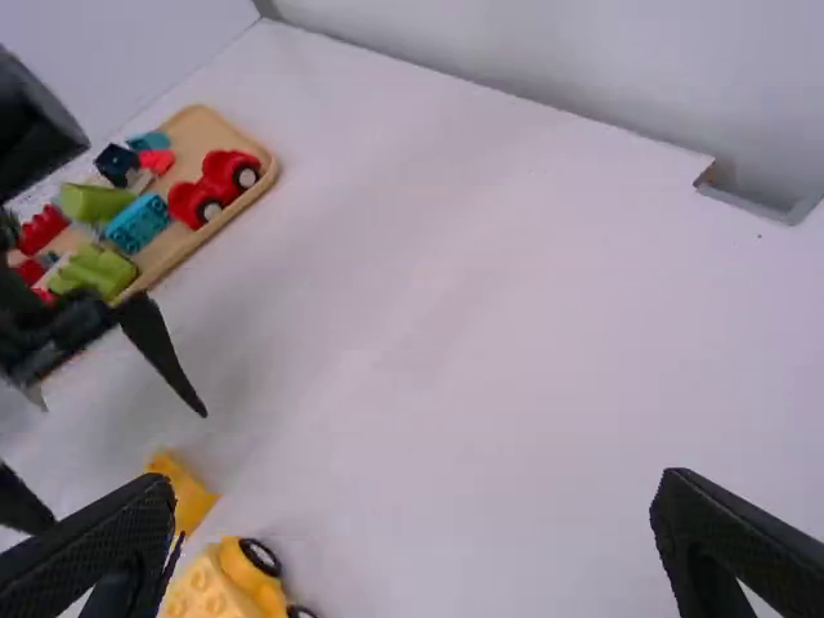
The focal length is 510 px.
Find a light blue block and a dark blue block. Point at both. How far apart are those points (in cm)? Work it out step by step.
Light blue block: pixel (137, 223), depth ~ 49.7 cm
Dark blue block: pixel (117, 162), depth ~ 54.1 cm
Difference across the image ~ 8.7 cm
Depth difference = 54.1 - 49.7 = 4.4 cm
Total distance = sqrt(difference across the image**2 + depth difference**2) = sqrt(8.7**2 + 4.4**2) = 9.7 cm
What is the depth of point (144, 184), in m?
0.570
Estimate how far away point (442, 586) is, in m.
0.244
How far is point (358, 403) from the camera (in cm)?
32.1
